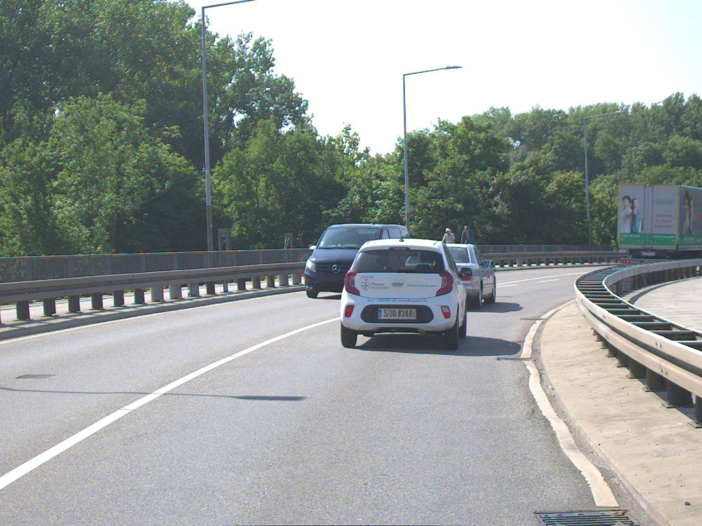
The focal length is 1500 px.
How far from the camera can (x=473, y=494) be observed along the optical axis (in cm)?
892

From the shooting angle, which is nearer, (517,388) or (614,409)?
(614,409)

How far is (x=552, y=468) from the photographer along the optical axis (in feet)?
32.1

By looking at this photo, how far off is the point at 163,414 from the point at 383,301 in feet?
24.3

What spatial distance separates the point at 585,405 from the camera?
43.0 ft

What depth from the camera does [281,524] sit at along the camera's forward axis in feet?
25.6

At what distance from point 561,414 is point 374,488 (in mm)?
3967

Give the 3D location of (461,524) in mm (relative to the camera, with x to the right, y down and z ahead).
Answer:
(583, 1369, 7944)

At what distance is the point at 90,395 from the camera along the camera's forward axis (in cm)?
1424

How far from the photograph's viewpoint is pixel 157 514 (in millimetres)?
8258

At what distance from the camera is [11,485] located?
8994 millimetres

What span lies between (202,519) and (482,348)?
12.6 m

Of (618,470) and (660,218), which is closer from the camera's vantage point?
(618,470)

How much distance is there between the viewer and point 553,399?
45.5 feet

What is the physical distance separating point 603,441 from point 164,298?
22660 mm

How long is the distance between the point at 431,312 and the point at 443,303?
0.20 metres

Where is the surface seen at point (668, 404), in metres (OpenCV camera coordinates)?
(2.61, 1.16, 12.38)

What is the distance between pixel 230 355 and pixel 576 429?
781 centimetres

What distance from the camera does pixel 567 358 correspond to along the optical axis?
17878mm

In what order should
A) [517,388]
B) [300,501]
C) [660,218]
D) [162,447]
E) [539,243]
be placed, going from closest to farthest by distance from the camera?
[300,501] < [162,447] < [517,388] < [660,218] < [539,243]

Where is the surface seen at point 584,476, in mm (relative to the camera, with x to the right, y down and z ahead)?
(1451, 1316, 9360)

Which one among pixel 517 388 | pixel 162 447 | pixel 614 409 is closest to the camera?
pixel 162 447

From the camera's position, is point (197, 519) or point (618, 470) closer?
point (197, 519)
